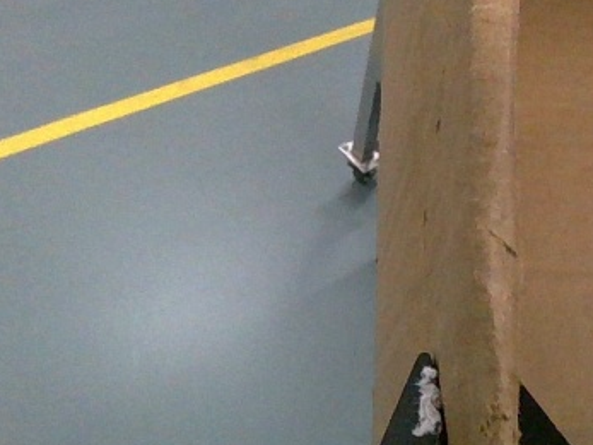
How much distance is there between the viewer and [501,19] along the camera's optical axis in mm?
75

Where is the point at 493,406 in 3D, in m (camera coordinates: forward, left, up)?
(0.069, -0.020, -0.019)

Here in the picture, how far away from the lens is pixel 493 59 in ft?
0.24

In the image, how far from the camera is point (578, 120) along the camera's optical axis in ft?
0.92

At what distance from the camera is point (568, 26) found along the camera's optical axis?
0.966 ft

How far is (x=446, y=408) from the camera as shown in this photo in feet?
0.26

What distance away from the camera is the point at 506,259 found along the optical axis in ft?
0.23

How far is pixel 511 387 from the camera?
0.225 feet

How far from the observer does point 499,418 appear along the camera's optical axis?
2.69 inches

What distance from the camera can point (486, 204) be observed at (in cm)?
7.1
